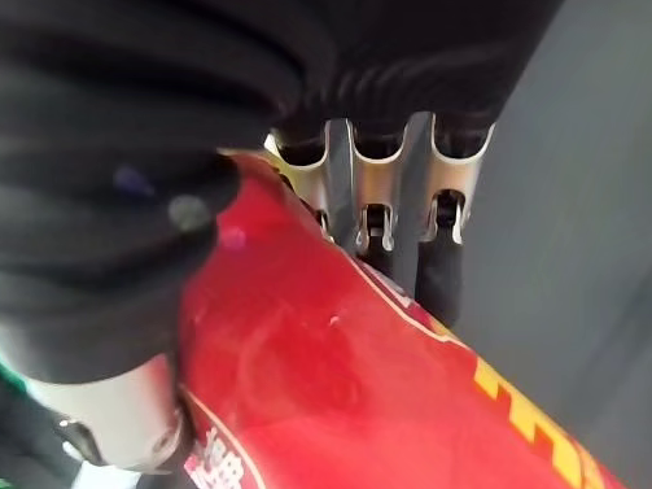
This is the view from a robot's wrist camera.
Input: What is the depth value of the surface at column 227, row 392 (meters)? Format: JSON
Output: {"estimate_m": 0.088}
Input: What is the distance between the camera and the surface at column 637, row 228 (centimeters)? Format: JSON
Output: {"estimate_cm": 43.3}
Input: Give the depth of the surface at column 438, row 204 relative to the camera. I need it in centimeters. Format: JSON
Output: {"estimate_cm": 13.0}
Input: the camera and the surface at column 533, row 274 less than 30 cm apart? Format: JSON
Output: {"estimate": false}
